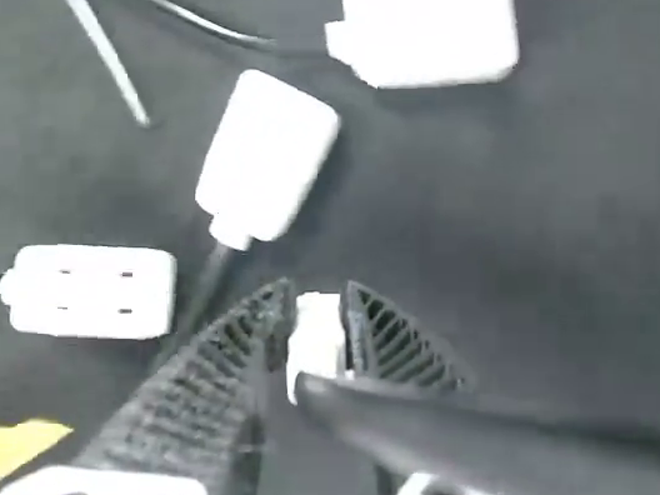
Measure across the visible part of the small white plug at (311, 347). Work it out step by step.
True size ≈ 1.2 cm
Edges: (288, 347), (344, 347)
Apparent size = 344 − 288 = 56 px
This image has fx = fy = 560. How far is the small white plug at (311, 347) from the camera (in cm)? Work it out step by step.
Distance = focal length × true size / apparent size = 560 × 1.2 / 56 = 12.0 cm
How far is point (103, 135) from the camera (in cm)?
20.9
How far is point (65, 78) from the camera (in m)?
0.210
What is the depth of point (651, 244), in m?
0.196
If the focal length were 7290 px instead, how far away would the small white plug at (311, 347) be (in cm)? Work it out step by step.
Distance = focal length × true size / apparent size = 7290 × 1.2 / 56 = 156.2 cm
